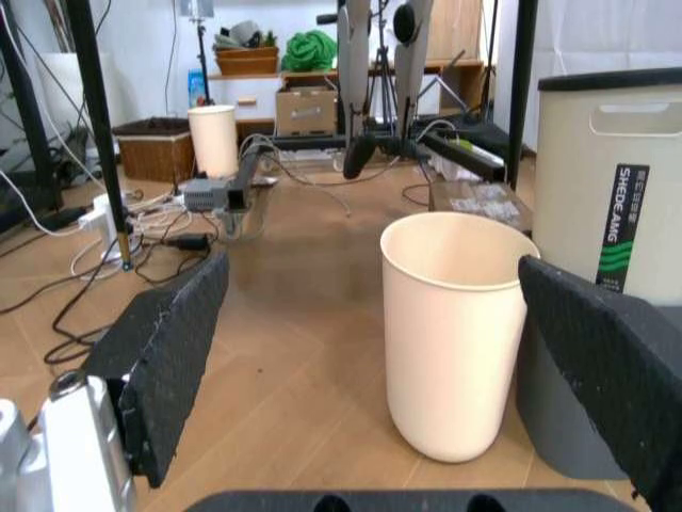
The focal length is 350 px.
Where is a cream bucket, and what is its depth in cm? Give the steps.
Location: (452, 332)
Endpoints: (384, 322), (517, 351)
Span in pixels = √((517 − 384)² + (351 − 322)²) = 136 px
Real span ≈ 19.0 cm
Distance from the camera = focal length × real span ÷ span in pixels = 350 × 19.0 ÷ 136 = 48.9 cm
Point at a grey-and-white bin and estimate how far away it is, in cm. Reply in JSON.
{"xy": [612, 268], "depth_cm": 41.6}
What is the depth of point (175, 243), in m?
1.206
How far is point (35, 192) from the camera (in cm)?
149.4
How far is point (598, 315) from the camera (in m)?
0.087
